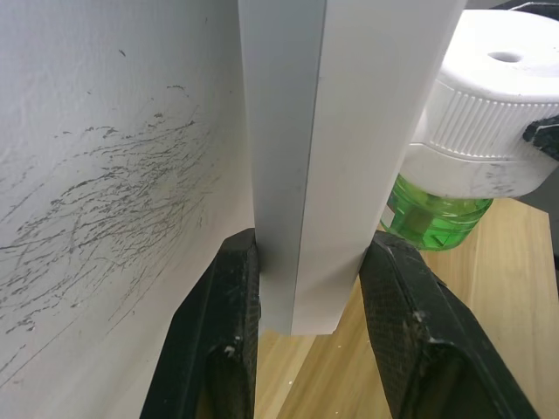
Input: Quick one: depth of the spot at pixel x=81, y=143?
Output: 0.106m
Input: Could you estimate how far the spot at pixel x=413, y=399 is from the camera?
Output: 0.064m
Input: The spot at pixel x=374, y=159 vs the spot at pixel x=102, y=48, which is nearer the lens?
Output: the spot at pixel x=374, y=159
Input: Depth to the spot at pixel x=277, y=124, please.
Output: 0.061m
